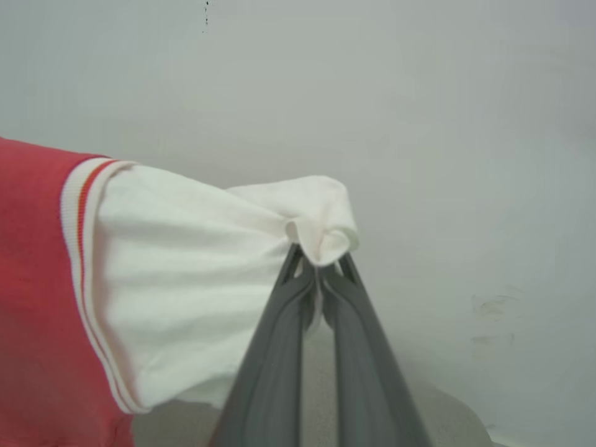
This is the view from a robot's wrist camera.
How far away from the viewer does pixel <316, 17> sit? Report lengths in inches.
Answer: 17.8 in, roughly.
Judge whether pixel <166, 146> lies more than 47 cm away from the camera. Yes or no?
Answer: Yes.
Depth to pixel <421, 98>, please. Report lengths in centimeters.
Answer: Looks like 46.1 cm.
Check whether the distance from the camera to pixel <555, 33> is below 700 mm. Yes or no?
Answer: Yes.
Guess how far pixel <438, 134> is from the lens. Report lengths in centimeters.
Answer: Approximately 47.6 cm.
